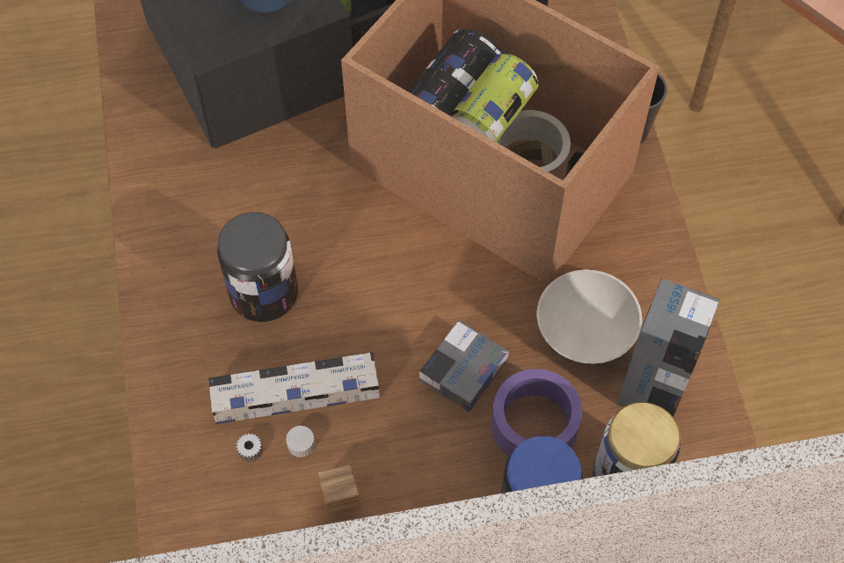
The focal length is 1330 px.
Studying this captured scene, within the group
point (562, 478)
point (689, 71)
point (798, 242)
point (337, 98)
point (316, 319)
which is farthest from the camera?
point (689, 71)

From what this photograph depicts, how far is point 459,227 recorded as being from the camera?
1.641 metres

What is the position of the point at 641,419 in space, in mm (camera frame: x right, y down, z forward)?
(229, 144, 1386)

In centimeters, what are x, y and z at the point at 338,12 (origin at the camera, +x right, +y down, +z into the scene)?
(-10.2, -32.9, 162.1)

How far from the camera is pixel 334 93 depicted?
1735mm

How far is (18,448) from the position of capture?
2.373 meters

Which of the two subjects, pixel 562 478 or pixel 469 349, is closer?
pixel 562 478

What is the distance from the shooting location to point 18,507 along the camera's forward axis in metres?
2.320

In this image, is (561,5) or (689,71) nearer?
(561,5)

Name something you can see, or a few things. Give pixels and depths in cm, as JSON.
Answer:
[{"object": "block", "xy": [339, 489], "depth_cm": 145.3}]

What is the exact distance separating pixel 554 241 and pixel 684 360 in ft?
0.739

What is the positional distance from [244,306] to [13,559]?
98.0 cm

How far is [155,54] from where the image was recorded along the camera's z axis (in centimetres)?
178.4

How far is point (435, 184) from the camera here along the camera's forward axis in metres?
1.593

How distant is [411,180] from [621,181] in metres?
0.265

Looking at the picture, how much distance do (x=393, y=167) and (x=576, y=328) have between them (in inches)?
11.71

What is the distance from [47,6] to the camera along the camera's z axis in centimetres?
285.3

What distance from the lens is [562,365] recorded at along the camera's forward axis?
1564mm
